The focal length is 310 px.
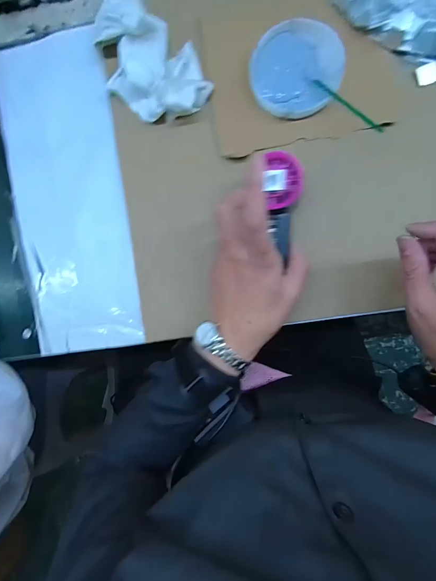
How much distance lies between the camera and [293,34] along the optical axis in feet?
1.179

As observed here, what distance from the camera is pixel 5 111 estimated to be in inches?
15.91

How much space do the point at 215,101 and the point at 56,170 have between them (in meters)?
0.214

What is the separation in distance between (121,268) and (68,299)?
8.2cm

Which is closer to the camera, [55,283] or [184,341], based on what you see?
[184,341]

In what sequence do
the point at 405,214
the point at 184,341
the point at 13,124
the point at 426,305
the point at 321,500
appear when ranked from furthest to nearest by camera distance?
the point at 405,214 > the point at 13,124 > the point at 184,341 > the point at 426,305 > the point at 321,500

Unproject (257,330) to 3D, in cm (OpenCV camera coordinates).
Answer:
(3.8, 4.0, 29.7)

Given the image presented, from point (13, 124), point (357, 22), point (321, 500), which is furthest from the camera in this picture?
point (13, 124)

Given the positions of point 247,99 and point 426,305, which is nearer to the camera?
point 426,305

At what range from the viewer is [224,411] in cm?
30.9

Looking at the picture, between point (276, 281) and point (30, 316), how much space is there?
323 millimetres

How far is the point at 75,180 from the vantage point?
1.294 feet

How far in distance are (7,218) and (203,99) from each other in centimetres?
28.9

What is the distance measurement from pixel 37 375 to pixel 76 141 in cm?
48.7

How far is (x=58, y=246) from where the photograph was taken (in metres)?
0.394

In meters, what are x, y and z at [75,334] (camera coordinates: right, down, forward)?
(-0.184, 0.058, 0.396)

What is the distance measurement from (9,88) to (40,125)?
0.217ft

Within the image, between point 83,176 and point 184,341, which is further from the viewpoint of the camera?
point 83,176

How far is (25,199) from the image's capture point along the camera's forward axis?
0.398 m

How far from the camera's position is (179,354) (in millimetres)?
327

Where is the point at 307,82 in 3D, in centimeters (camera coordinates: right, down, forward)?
(10.1, -23.3, 36.1)

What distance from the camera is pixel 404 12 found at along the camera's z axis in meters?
0.344

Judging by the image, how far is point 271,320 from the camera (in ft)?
0.970
